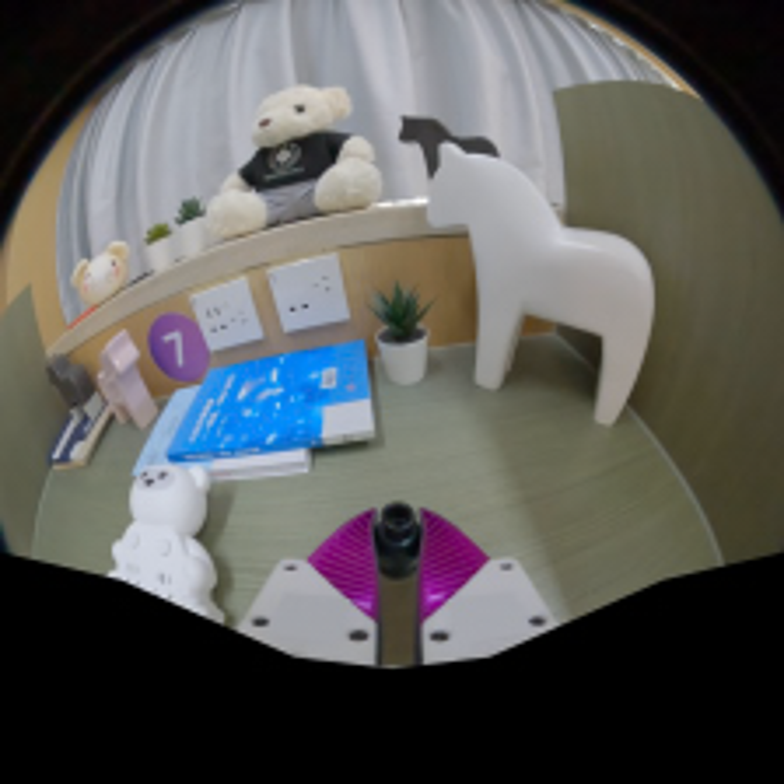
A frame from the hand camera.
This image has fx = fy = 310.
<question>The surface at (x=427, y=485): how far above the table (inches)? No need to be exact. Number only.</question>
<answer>0</answer>
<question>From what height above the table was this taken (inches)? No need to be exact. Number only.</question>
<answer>8</answer>
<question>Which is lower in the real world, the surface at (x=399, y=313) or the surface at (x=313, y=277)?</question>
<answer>surface at (x=399, y=313)</answer>
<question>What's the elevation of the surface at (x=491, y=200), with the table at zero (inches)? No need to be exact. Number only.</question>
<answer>8</answer>
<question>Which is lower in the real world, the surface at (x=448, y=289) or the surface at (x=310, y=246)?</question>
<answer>surface at (x=448, y=289)</answer>
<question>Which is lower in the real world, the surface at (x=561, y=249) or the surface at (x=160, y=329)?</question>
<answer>surface at (x=160, y=329)</answer>
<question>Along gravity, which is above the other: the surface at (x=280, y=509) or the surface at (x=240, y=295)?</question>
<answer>surface at (x=240, y=295)</answer>
